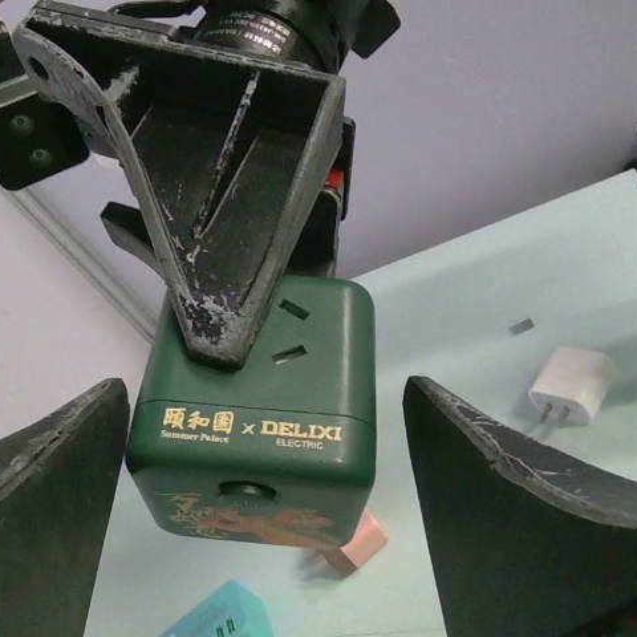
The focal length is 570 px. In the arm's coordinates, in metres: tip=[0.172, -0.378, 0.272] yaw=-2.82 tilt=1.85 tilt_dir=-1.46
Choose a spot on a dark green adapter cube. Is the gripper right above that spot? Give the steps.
Dark green adapter cube: pixel (254, 438)
Going straight down, the gripper lands at: (266, 387)
Gap right in the picture ≈ 0.002 m
Gap up in the picture ≈ -0.026 m
Picture right, in the arm's axes = (cos(yaw), sin(yaw)) = (cos(-2.82), sin(-2.82)) = (-0.949, -0.316)
Picture up, in the arm's axes = (-sin(yaw), cos(yaw)) = (0.316, -0.949)
Move = gap right · picture right + gap up · picture up = 0.002 · (-0.949, -0.316) + (-0.026) · (0.316, -0.949) = (-0.010, 0.024) m
Target = tip + move = (0.172, -0.378) + (-0.010, 0.024) = (0.162, -0.354) m
Length of the move = √((-0.010)² + 0.024²) = 0.026 m
Lined up (within 0.02 m)? 0.026 ≥ 0.02, so no
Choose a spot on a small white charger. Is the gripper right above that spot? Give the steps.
Small white charger: pixel (579, 374)
Going straight down, the gripper lands at: (266, 387)
Gap right in the picture ≈ 0.095 m
Gap up in the picture ≈ 0.194 m
Picture right, in the arm's axes = (cos(yaw), sin(yaw)) = (cos(-2.82), sin(-2.82)) = (-0.949, -0.316)
Picture up, in the arm's axes = (-sin(yaw), cos(yaw)) = (0.316, -0.949)
Move = gap right · picture right + gap up · picture up = 0.095 · (-0.949, -0.316) + 0.194 · (0.316, -0.949) = (-0.029, -0.214) m
Target = tip + move = (0.172, -0.378) + (-0.029, -0.214) = (0.143, -0.592) m
Length of the move = √((-0.029)² + (-0.214)²) = 0.216 m
Lined up (within 0.02 m)? 0.216 ≥ 0.02, so no
